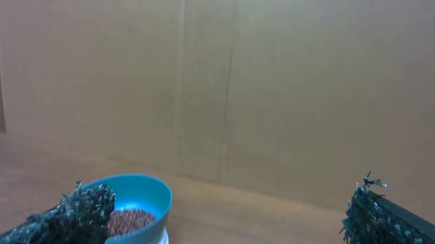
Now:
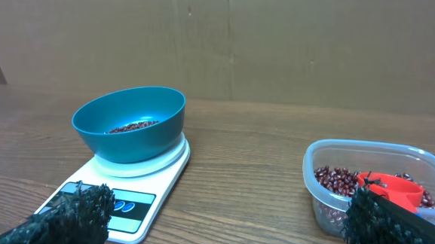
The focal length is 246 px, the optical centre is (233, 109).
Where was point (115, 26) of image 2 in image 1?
[122, 99]
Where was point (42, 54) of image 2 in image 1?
[48, 111]
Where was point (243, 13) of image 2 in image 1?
[240, 108]
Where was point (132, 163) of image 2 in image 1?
out of view
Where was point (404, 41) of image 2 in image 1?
[386, 155]
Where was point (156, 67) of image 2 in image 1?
[153, 141]
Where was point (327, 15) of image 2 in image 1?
[316, 122]
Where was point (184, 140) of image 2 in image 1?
[164, 239]
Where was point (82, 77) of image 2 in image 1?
[81, 137]
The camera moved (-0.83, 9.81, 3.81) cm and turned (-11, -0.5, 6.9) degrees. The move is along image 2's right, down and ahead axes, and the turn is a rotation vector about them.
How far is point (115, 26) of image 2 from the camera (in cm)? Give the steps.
Match in image 1: (122, 99)
Lens distortion: small
With the camera's turn undone = (122, 99) rotated by (11, 0.5, -6.9) degrees = (119, 65)
Parallax in y = 65 - 26 = 39 px
Pixels from centre = 65 - 109 = -44 px
Depth = (focal length * move down - pixels from centre * move ahead) / parallax = (246 * 9.81 - (-44) * 3.81) / 39 = (2413.26 - (-167.64)) / 39 = 2580.9 / 39 = 66.2 cm
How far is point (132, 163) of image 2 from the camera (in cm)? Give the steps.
Match in image 1: out of view, so can't triangulate
Depth: about 35.3 cm
